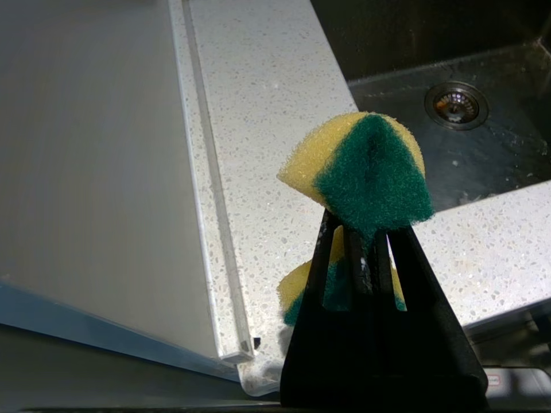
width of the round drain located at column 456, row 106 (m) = 0.12
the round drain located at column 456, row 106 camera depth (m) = 0.70
